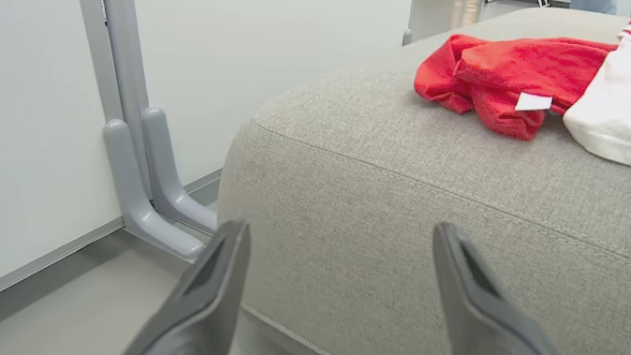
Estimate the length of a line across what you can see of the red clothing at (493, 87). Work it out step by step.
Actual size ≈ 14.0 cm
Edge pixels: (415, 85), (584, 90)
Size in pixels = sqrt((584 - 415)^2 + (90 - 85)^2) = 169 px
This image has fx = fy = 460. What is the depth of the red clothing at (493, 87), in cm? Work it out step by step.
Depth = focal length * actual size / size in pixels = 460 * 14.0 / 169 = 38.1 cm
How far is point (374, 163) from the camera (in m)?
0.391
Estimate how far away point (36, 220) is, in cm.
61.5
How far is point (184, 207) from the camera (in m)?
0.765
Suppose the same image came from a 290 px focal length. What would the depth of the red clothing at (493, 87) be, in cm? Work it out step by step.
Depth = focal length * actual size / size in pixels = 290 * 14.0 / 169 = 24.0 cm
